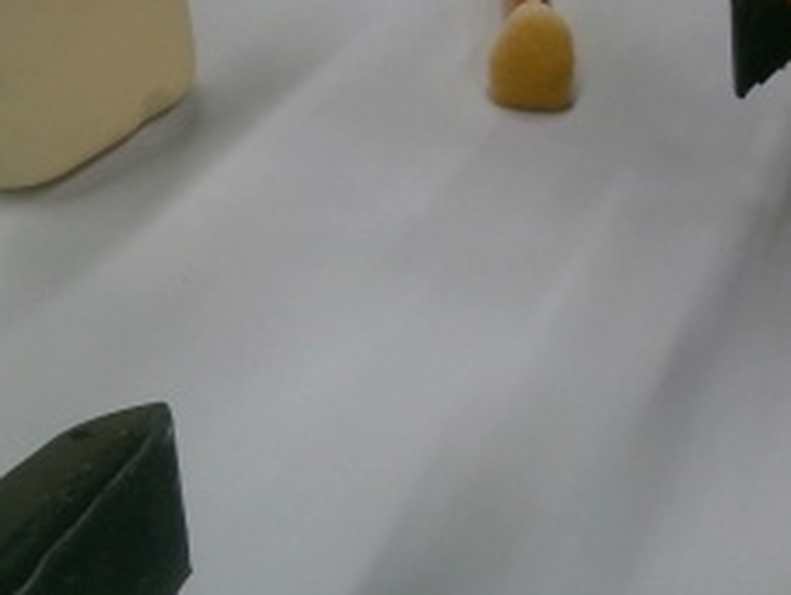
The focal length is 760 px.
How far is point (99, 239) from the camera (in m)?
0.210
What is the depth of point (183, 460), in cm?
17.7
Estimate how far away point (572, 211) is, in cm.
24.1
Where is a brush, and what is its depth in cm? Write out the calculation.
Location: (533, 57)
Edges: (498, 36), (572, 36)
Apparent size = 572 - 498 = 74 px
Physical size: about 2.5 cm
Distance from the camera = focal length * physical size / apparent size = 760 * 2.5 / 74 = 25.7 cm
